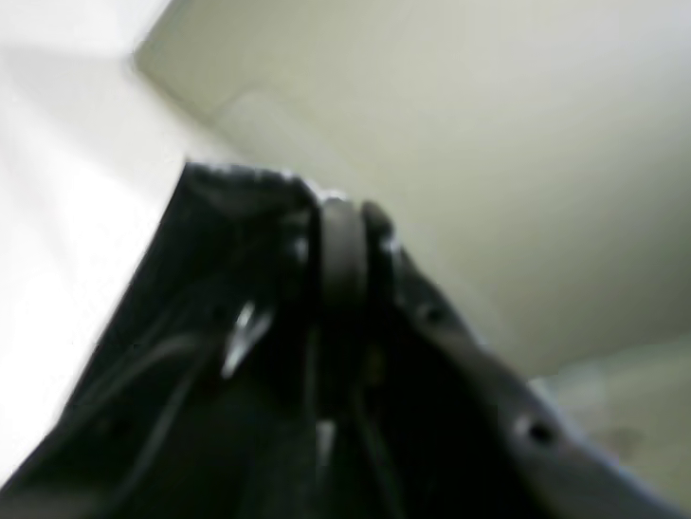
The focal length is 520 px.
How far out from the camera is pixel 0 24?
430mm

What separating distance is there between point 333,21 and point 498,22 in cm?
16.3

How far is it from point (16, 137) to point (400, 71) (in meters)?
0.36

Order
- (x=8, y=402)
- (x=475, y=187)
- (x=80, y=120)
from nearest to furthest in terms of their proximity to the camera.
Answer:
(x=8, y=402), (x=80, y=120), (x=475, y=187)

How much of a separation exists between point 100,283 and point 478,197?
0.45 m

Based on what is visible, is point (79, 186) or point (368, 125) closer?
point (79, 186)

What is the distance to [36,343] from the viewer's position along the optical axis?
33.5cm

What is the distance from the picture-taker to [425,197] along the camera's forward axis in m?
0.64

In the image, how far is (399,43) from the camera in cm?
52.4

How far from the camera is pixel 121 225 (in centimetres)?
42.1

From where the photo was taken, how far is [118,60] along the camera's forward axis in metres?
0.50

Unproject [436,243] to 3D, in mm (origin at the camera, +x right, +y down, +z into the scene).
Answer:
(120, -21, 688)

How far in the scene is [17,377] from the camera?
0.32 meters

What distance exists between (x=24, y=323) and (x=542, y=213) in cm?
57.8

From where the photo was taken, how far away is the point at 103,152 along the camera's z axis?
0.44 meters

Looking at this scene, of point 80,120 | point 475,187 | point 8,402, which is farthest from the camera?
point 475,187

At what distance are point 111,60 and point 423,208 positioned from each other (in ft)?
1.26

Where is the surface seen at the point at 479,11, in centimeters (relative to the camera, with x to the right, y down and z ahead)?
(13.0, -24.2, 51.1)

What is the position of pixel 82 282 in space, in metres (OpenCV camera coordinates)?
(-0.196, 0.017, 0.377)

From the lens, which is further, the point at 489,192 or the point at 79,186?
the point at 489,192

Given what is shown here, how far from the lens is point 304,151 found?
1.941 feet

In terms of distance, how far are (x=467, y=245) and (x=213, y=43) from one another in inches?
15.62

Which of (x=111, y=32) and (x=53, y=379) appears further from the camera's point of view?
(x=111, y=32)
